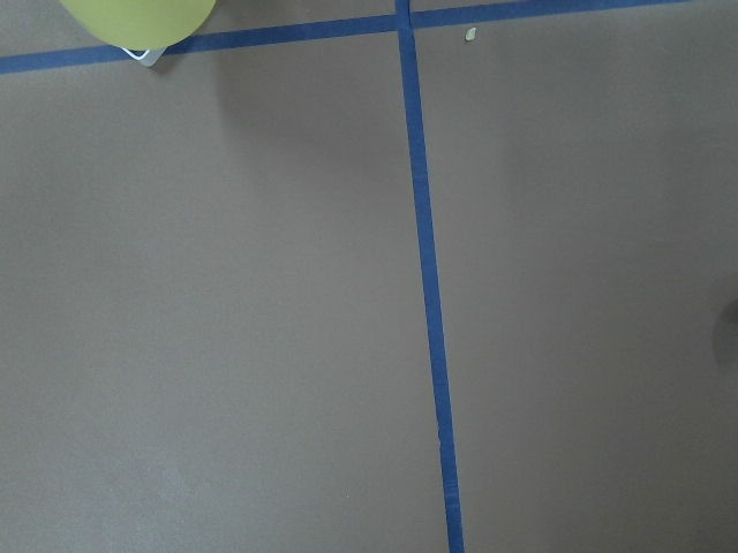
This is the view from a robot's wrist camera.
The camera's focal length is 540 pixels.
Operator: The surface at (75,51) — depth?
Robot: It's roughly 0.324 m from the lens.
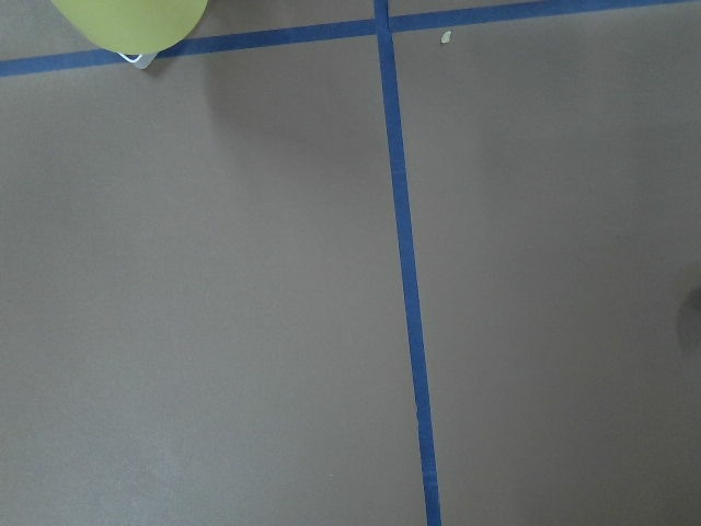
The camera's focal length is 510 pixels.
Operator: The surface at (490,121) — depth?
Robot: It's roughly 0.333 m from the lens.
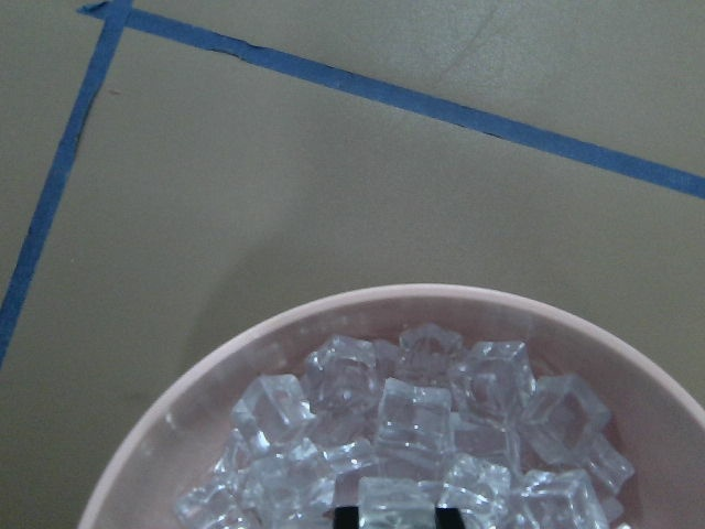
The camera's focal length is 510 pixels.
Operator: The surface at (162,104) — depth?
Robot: It's roughly 0.245 m from the lens.
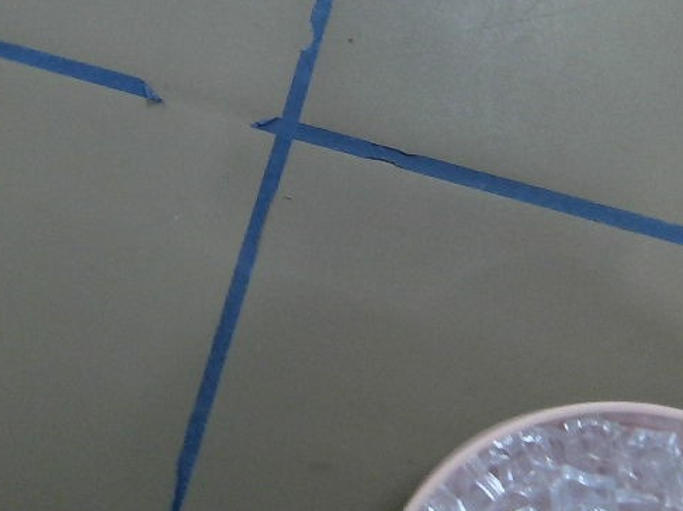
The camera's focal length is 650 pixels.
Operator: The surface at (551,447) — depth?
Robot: It's roughly 0.300 m from the lens.
